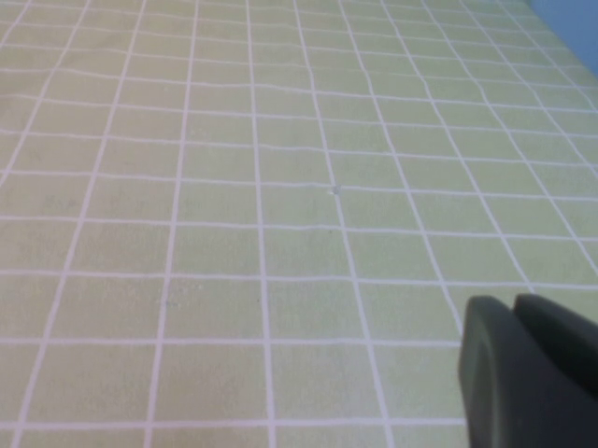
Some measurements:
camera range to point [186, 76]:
0.449 meters.
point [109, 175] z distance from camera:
0.354 meters.
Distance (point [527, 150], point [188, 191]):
0.257 meters.
